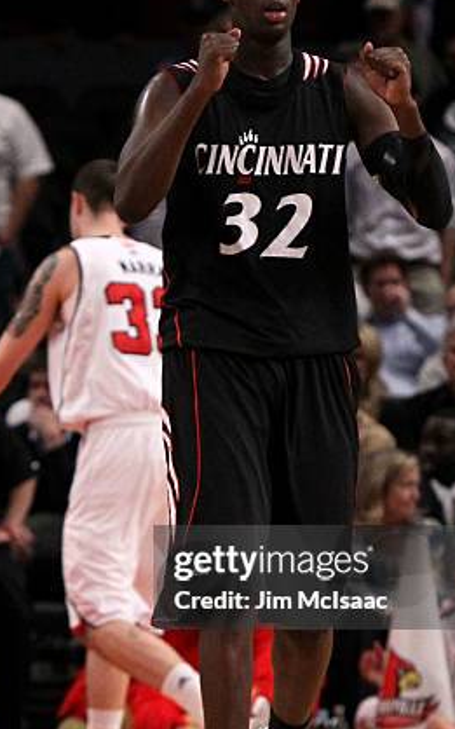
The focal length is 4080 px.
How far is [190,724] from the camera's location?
677 inches

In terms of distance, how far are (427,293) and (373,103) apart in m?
13.4

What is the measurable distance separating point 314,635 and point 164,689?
14.8 feet

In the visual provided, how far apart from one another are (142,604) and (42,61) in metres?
15.6

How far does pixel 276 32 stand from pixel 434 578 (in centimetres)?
759

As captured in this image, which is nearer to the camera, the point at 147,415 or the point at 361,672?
the point at 147,415

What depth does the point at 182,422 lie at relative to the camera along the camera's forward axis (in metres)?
9.94

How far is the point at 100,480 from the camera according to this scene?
14674 millimetres

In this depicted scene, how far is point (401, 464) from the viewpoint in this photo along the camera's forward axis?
58.7 feet

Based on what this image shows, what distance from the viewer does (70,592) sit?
14.7 metres

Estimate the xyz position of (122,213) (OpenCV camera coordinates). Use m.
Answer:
(-0.25, -0.36, 9.75)

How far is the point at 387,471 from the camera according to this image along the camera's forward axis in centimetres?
1795

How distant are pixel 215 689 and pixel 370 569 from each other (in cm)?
458

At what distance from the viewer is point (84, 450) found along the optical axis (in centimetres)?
1490

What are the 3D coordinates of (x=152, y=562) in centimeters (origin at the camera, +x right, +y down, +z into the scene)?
(-28, 74, 1519)

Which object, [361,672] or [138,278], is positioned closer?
[138,278]

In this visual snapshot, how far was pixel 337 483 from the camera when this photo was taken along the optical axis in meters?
10.0

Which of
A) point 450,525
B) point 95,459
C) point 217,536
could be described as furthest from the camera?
point 450,525

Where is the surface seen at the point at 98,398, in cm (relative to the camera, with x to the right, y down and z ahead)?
(-47, 12, 1476)

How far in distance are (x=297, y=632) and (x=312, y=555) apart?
20cm

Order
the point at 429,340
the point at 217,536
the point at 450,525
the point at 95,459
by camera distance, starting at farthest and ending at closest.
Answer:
the point at 429,340 → the point at 450,525 → the point at 95,459 → the point at 217,536

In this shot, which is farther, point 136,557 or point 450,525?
point 450,525

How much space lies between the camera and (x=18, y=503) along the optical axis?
19.3 metres
